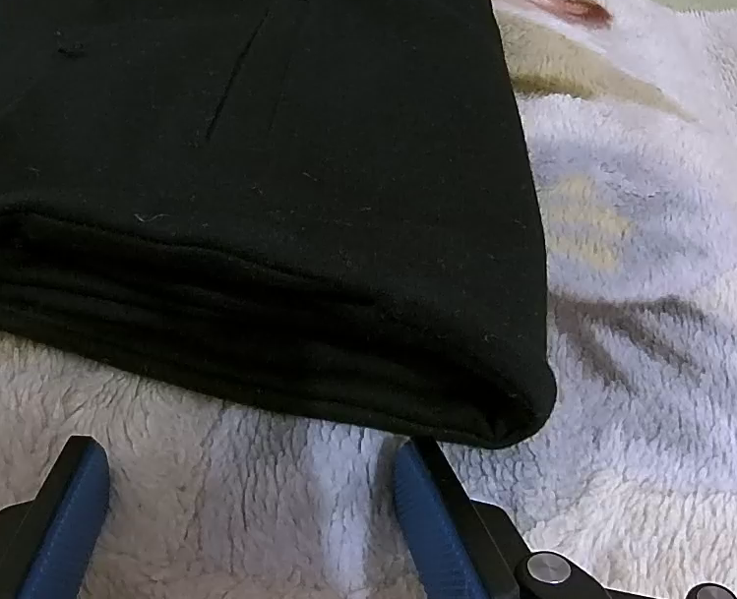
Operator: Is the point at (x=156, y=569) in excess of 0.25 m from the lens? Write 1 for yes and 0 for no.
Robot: 0
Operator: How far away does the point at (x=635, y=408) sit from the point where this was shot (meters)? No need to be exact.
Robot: 0.13 m.
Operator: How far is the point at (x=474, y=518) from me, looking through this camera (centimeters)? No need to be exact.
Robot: 9 cm.
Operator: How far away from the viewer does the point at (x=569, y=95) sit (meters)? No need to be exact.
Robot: 0.20 m.
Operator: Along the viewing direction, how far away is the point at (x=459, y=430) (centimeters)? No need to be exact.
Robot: 12 cm.
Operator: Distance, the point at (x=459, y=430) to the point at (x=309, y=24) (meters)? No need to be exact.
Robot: 0.13 m.
